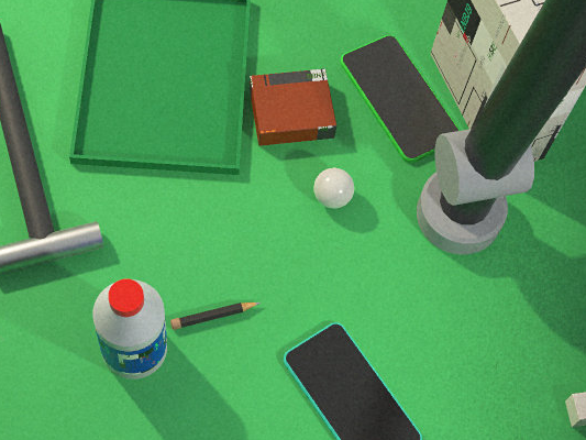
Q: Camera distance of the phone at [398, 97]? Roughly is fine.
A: 1223 millimetres.
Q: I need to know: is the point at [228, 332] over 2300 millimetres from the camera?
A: No.
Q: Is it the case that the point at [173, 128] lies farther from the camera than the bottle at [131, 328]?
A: Yes.
